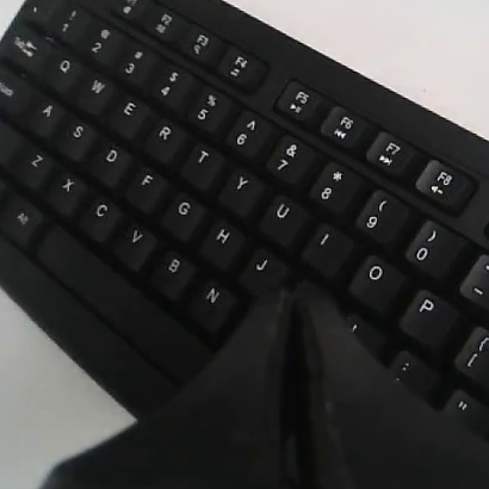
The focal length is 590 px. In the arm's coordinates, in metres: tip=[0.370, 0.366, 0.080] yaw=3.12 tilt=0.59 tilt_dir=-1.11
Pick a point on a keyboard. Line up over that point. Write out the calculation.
Keyboard: at (152, 160)
Where the gripper would land: (352, 335)
Error right in the picture ≈ -0.077 m
Error up in the picture ≈ 0.062 m
Picture right, in the arm's axes = (cos(yaw), sin(yaw)) = (cos(3.12), sin(3.12)) = (-1.000, 0.022)
Picture up, in the arm's axes = (-sin(yaw), cos(yaw)) = (-0.022, -1.000)
Move = error right · picture right + error up · picture up = -0.077 · (-1.000, 0.022) + 0.062 · (-0.022, -1.000) = (0.076, -0.064) m
Goal = tip + move = (0.370, 0.366) + (0.076, -0.064) = (0.446, 0.302) m
Length of the move = √(0.076² + (-0.064)²) = 0.099 m
Lined up before the move (within 0.02 m)? 0.099 ≥ 0.02, so no
